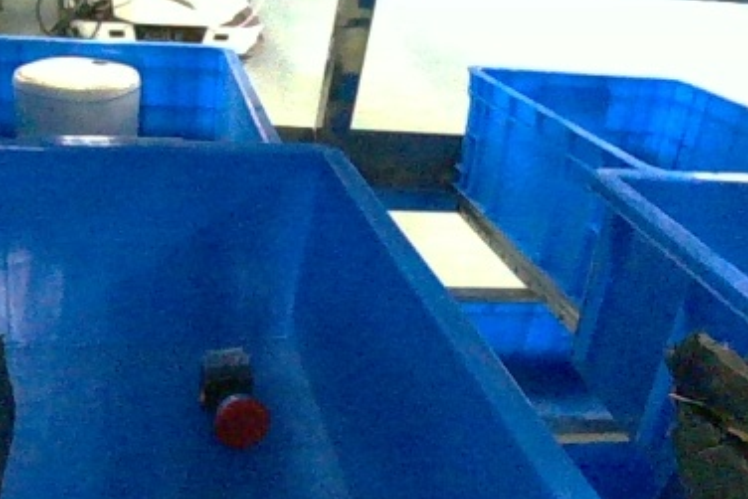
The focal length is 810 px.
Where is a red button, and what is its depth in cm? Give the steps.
Pixel: (231, 402)
Edges: (213, 422), (269, 422)
Apparent size = 269 − 213 = 56 px
Actual size ≈ 3.7 cm
Depth = focal length × actual size ÷ apparent size = 810 × 3.7 ÷ 56 = 53.5 cm
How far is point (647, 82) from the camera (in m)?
1.098
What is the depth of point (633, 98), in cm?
110.5
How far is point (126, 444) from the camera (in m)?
0.547
